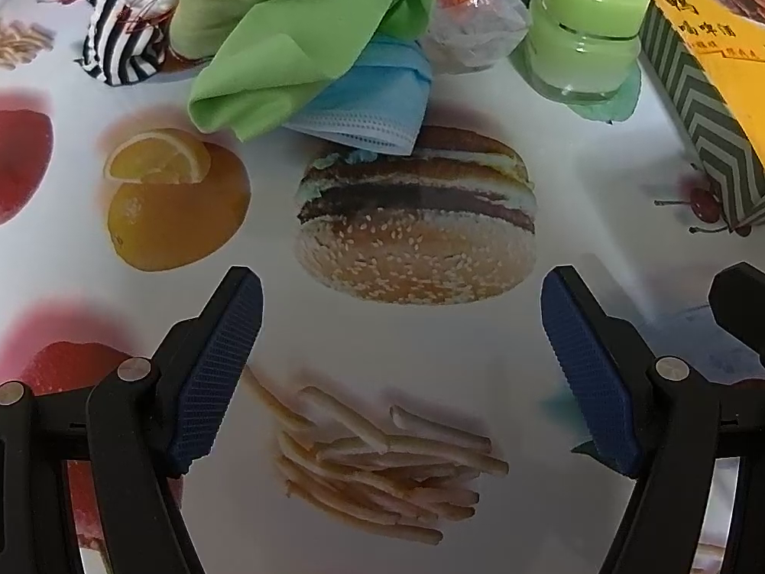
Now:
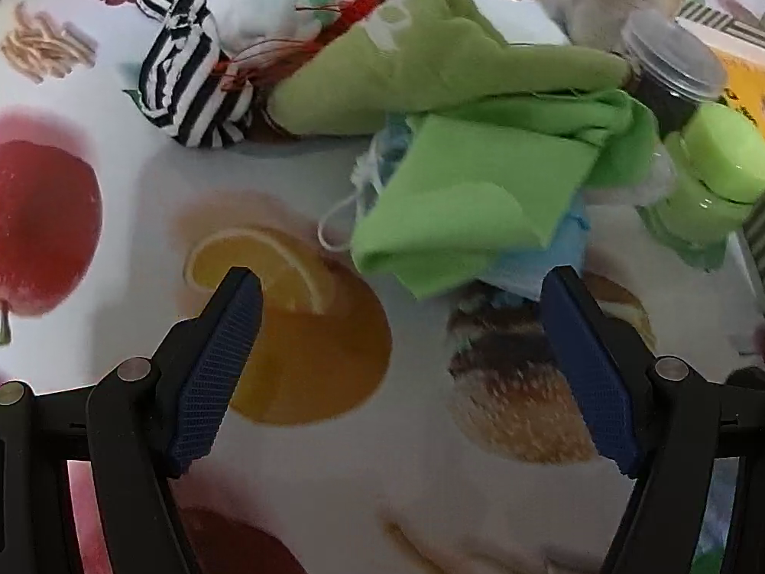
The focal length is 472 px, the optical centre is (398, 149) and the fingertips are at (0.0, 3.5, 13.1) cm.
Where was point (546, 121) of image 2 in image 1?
out of view
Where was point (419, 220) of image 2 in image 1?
[227, 72]
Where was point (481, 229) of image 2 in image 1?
[273, 69]
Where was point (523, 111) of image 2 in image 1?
out of view
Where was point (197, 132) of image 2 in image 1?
[113, 69]
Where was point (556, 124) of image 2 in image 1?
out of view
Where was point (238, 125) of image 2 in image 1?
[147, 60]
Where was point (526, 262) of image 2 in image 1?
[349, 108]
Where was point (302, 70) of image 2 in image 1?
[179, 2]
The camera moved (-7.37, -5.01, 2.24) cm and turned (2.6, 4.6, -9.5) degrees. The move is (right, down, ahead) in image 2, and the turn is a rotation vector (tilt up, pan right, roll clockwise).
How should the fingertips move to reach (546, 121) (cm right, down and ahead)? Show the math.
Match in image 1: out of view, so can't triangulate
Estimated depth ≈ 14.9 cm
Right of the camera ≈ 4.9 cm
Down from the camera ≈ -0.9 cm
From the fingertips = (right, down, depth) - fingertips = (4.9, -0.9, 14.9) - (0.0, 3.5, 13.1) = (4.9, -4.4, 1.8) cm
Is that point where the fingertips would close? no
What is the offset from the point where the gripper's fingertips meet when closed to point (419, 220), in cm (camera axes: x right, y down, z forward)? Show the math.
Match in image 1: (227, 72)
Lens distortion: small
Corrected for the turn = (227, 72) rotated by (-2.6, -4.6, 9.5) degrees = (198, 61)
Disparity in x = 198 - 419 = -221 px
Pixels from centre = 198 - 398 = -200 px
Depth = (focal length * move right - pixels from centre * move ahead) / disparity = (472 * (-7.37) - (-200) * 2.24) / (-221) = (-3478.64 - (-448)) / (-221) = -3030.64 / (-221) = 13.7 cm
Right of the camera = (x - centre x) * depth / focal length = (419 - 398) * 13.7 / 472 = 0.6 cm
Down from the camera = (y - centre y) * depth / focal length = (220 - 149) * 13.7 / 472 = 2.1 cm
From the fingertips = (right, down, depth) - fingertips = (0.6, 2.1, 13.7) - (0.0, 3.5, 13.1) = (0.6, -1.4, 0.6) cm
Is that point where the fingertips would close? maybe
